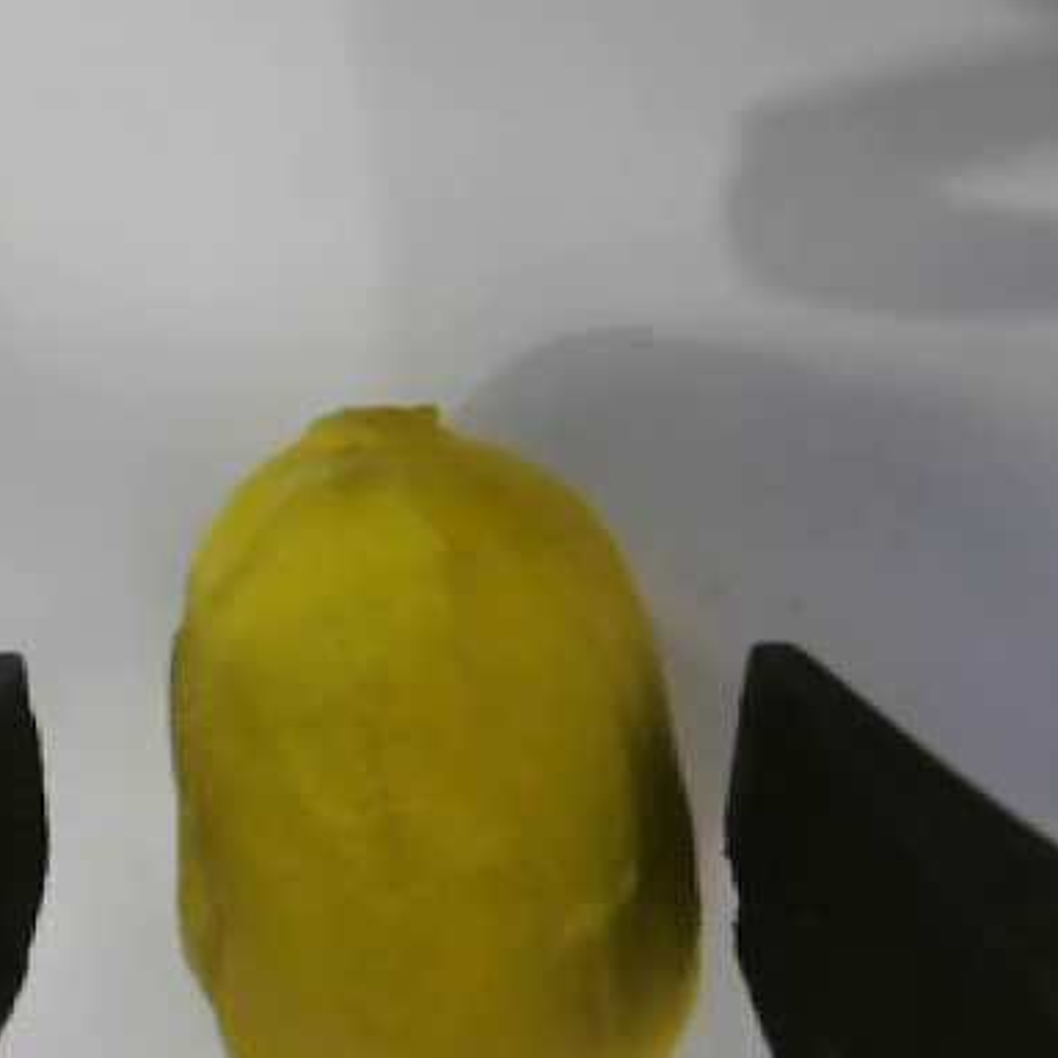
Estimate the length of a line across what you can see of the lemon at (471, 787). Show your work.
True span ≈ 4.4 cm
Opposite edges: (181, 801), (681, 778)
Span in the image = √((681 − 181)² + (801 − 778)²) = 501 px
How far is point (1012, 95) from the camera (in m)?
0.167
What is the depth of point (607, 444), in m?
0.162
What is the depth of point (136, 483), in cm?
16.4
